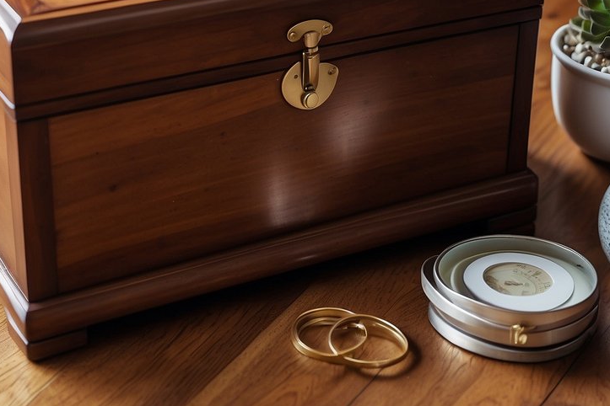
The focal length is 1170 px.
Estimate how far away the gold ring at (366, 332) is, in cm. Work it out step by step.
Endpoints: (327, 337), (409, 346)
True span ≈ 8.8 cm
Apparent span = √((409 − 327)² + (346 − 337)²) = 82 px
Depth = focal length × true span ÷ apparent span = 1170 × 8.8 ÷ 82 = 125.6 cm
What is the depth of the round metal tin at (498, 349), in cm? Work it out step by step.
Endpoints: (428, 318), (595, 330)
True span ≈ 17.3 cm
Apparent span = √((595 − 428)² + (330 − 318)²) = 167 px
Depth = focal length × true span ÷ apparent span = 1170 × 17.3 ÷ 167 = 121.2 cm
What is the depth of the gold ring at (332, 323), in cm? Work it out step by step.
Endpoints: (291, 335), (367, 335)
True span ≈ 8.2 cm
Apparent span = 367 − 291 = 76 px
Depth = focal length × true span ÷ apparent span = 1170 × 8.2 ÷ 76 = 126.2 cm
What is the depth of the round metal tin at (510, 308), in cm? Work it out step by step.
Endpoints: (428, 276), (598, 285)
True span ≈ 18.1 cm
Apparent span = √((598 − 428)² + (285 − 276)²) = 170 px
Depth = focal length × true span ÷ apparent span = 1170 × 18.1 ÷ 170 = 124.6 cm
